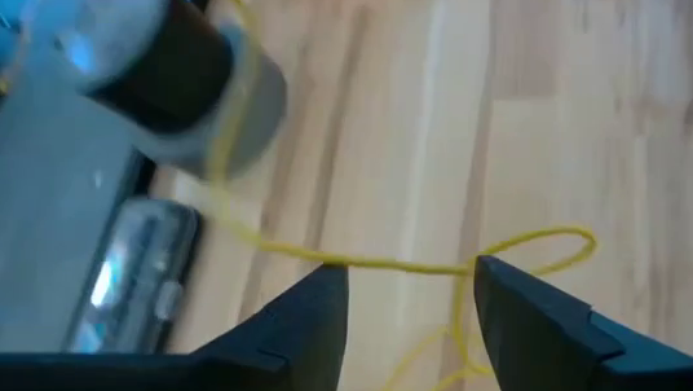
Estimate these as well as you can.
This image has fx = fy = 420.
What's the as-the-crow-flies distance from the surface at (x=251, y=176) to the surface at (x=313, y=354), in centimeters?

31.7 centimeters

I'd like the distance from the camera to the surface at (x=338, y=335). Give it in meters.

0.088 meters

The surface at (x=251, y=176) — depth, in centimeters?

37.3 centimeters

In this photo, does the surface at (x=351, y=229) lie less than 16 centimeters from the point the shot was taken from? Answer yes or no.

no

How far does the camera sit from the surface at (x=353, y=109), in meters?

0.353 meters

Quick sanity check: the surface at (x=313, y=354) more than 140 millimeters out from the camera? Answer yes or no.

no

